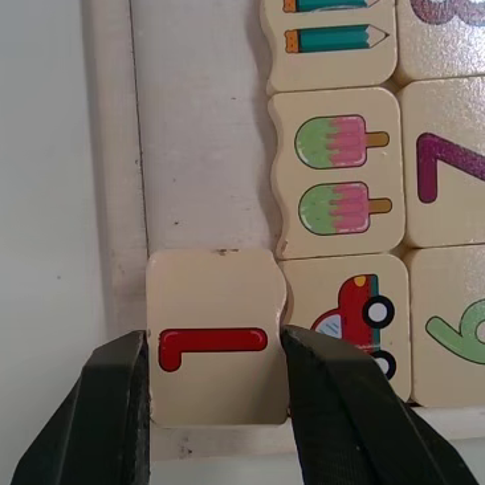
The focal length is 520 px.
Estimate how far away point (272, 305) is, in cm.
9.7
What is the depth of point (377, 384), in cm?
7.4
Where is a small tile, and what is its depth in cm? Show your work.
Location: (472, 290)
Endpoints: (469, 246), (477, 404)
Size in the image = √((477 − 469)² + (404 − 246)²) = 158 px
Actual size ≈ 3.6 cm
Depth = focal length × actual size / size in the image = 520 × 3.6 / 158 = 11.8 cm
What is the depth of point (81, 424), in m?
0.068
